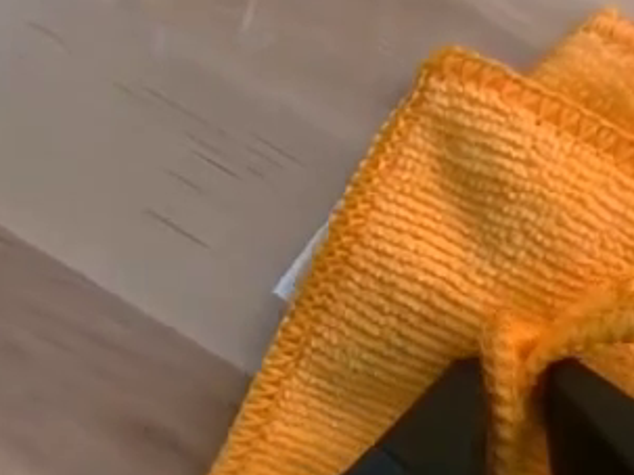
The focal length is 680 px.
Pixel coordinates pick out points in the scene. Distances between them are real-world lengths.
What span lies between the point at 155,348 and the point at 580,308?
74 millimetres

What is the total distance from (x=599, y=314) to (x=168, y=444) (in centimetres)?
7.8

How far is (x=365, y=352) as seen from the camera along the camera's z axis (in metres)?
0.11

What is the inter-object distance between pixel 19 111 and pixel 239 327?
0.06 m

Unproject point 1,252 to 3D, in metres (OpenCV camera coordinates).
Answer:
(-0.055, 0.003, 0.135)

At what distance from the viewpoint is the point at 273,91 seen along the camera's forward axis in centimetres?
12.6

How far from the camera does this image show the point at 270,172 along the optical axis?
12.5cm

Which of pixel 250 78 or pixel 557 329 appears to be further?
pixel 250 78

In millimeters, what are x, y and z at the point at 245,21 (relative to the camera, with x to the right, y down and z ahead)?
(-12, -38, 128)

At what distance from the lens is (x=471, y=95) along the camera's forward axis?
11.2 cm

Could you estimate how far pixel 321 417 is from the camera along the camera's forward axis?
11.3 cm

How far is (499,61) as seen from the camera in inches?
4.60

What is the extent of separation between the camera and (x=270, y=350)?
4.56 inches

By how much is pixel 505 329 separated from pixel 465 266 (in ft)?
0.04

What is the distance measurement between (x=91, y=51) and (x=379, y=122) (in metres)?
0.05

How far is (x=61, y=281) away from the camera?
132 mm

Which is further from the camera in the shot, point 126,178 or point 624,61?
point 126,178

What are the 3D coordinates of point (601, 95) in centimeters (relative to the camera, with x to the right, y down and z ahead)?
(4.8, -2.4, 10.9)

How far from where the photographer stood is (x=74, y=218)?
0.13 metres

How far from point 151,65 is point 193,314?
4.5cm

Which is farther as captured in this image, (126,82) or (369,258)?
(126,82)
